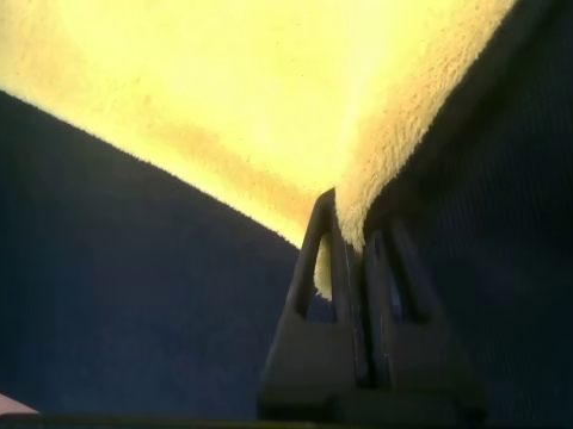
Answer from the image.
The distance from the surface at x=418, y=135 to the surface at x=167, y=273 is 0.118 meters.
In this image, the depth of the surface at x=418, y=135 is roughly 0.113 meters.
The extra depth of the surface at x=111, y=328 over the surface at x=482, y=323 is 0.062 meters.
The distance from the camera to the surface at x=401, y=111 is 0.111 meters.
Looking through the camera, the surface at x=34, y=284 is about 0.201 meters away.
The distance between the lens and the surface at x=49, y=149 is 0.171 meters.
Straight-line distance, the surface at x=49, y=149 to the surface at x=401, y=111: 0.146 meters.
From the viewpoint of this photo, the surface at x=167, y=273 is 0.171 meters away.
